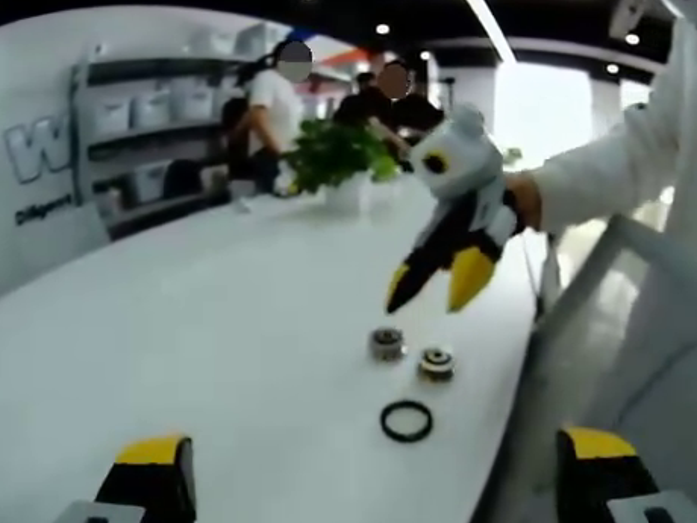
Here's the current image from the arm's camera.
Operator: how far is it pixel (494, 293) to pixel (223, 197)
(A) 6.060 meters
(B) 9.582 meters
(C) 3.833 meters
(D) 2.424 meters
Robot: (D)
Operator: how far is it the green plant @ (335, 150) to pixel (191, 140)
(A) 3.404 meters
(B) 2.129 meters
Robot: (B)
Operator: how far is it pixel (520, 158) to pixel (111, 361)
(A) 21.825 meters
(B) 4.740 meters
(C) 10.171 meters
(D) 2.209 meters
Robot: (B)
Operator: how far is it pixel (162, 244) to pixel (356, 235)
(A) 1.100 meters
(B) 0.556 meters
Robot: (B)
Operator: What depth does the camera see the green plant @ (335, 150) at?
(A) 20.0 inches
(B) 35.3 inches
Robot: (B)
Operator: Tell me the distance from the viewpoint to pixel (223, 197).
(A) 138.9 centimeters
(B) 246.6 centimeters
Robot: (B)
